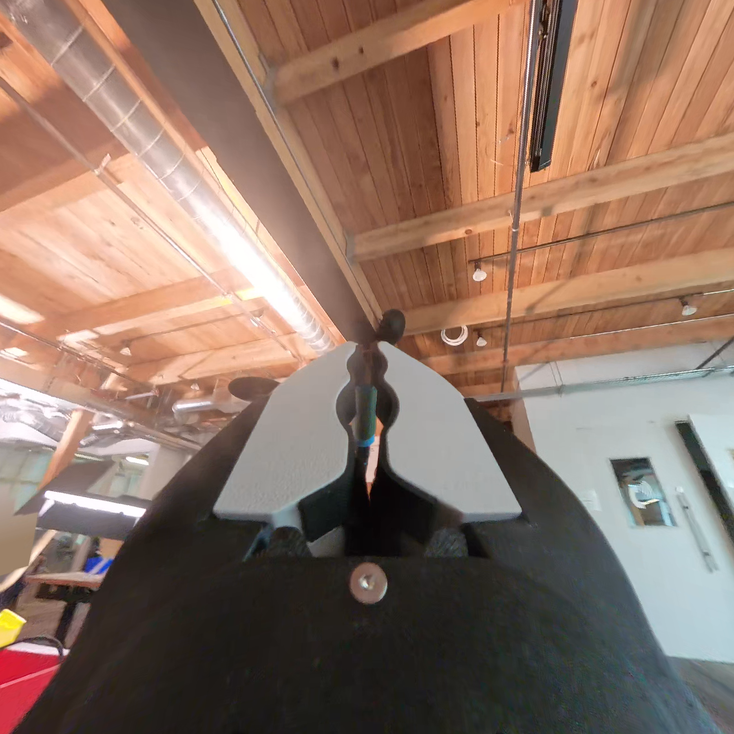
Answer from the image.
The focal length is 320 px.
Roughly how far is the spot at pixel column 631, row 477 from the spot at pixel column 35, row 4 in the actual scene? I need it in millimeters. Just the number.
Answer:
5965
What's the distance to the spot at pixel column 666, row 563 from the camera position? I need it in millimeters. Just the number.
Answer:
3519
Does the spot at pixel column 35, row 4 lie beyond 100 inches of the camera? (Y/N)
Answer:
N
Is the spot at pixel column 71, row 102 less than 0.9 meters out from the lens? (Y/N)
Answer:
N
